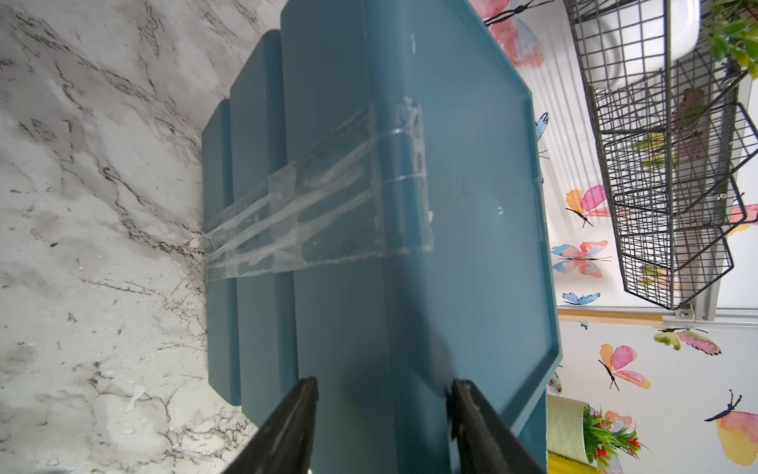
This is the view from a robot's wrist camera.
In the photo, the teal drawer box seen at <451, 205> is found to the right of the gripper.
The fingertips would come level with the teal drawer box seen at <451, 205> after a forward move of 3.9 centimeters.
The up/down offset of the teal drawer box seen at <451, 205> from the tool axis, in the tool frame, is 5.2 centimeters up.
